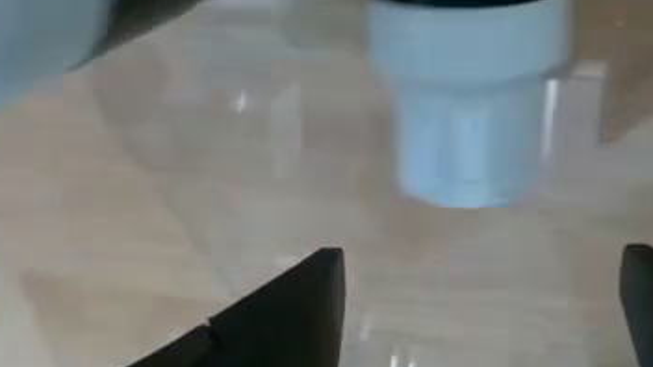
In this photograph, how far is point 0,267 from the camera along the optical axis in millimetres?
206

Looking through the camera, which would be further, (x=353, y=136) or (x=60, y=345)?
(x=60, y=345)

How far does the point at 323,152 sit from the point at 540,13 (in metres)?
0.072

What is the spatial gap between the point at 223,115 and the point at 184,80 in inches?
0.46

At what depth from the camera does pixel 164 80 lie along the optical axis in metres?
0.147

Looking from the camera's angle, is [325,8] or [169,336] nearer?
[325,8]

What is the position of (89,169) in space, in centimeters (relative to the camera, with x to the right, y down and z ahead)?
(-6.1, -0.4, 17.0)

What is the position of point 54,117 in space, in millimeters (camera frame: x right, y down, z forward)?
(-68, -17, 165)

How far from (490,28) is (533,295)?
0.086m

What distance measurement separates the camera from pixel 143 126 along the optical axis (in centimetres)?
15.6

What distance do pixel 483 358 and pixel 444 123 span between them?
0.095 metres

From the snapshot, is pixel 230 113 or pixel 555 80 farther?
pixel 230 113

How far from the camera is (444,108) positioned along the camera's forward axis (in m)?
0.086

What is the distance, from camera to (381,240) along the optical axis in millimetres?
149

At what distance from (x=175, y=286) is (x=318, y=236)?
0.170 ft

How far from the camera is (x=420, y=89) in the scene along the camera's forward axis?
0.086 meters

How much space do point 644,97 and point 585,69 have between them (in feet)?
0.043

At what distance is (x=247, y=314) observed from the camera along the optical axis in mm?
81

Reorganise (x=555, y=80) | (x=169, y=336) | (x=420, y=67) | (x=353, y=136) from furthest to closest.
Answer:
(x=169, y=336) → (x=353, y=136) → (x=555, y=80) → (x=420, y=67)

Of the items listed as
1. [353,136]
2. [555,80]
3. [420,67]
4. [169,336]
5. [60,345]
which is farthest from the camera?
[60,345]

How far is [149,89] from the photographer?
0.492ft

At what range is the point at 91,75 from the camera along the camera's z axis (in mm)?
154

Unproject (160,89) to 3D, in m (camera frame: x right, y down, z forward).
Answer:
(-0.038, -0.022, 0.149)
